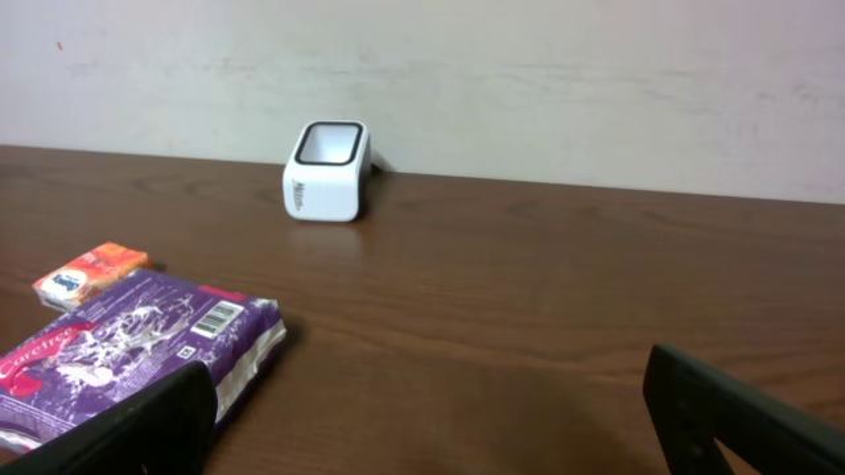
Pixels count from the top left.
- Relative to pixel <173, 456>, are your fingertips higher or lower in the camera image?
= higher
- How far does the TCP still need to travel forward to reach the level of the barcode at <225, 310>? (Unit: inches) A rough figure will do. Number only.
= 6
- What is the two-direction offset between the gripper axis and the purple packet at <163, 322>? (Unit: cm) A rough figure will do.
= left: 16, down: 9
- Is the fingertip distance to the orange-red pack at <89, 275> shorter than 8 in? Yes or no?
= no
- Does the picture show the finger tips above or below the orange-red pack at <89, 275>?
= below
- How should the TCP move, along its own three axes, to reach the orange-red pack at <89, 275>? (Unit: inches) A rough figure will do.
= left: 11, down: 4, forward: 10
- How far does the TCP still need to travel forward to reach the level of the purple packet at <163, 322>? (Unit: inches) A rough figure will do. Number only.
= 6
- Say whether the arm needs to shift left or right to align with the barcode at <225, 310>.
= left
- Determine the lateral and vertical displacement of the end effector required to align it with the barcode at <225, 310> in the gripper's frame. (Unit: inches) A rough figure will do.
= left: 5, down: 4
